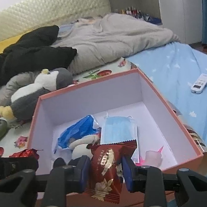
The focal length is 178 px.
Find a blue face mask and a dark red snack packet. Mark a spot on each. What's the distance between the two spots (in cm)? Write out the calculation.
Blue face mask: at (120, 129), depth: about 44.9 cm
Dark red snack packet: at (105, 172), depth: about 14.3 cm
Difference in the image plane: about 4.5 cm
Depth difference = 44.9 - 14.3 = 30.6 cm
Straight-line distance = sqrt(difference in the image plane^2 + depth difference^2) = sqrt(4.5^2 + 30.6^2) = 30.9 cm
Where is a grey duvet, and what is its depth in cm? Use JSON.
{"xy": [110, 33], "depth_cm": 102.6}
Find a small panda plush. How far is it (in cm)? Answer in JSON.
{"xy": [79, 147], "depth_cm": 38.6}
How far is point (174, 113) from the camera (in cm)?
31.5
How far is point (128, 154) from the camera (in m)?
0.159
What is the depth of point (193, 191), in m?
0.070
